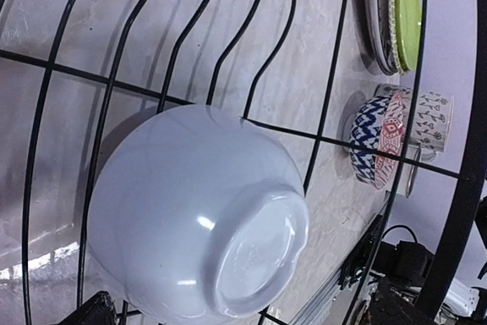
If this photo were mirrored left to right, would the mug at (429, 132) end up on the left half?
yes
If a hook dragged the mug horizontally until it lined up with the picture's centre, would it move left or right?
left
